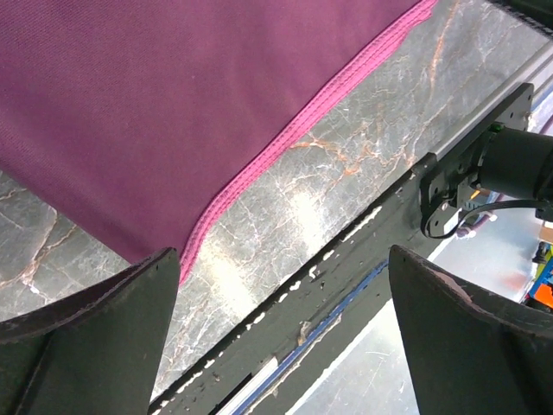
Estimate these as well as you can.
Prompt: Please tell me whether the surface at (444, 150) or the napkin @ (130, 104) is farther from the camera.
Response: The surface at (444, 150).

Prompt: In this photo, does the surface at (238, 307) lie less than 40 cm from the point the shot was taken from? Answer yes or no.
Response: Yes.

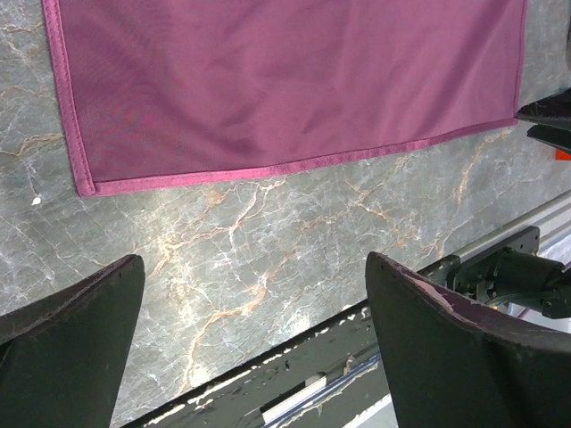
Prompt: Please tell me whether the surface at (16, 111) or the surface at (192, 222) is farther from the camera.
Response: The surface at (192, 222).

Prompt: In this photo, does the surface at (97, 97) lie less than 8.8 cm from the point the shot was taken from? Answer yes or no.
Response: No.

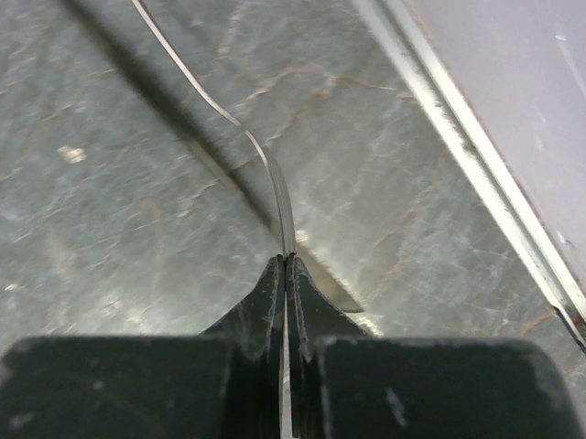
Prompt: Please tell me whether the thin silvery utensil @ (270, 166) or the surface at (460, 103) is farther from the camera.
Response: The surface at (460, 103).

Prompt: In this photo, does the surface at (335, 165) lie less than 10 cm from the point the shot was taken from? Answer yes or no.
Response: No.

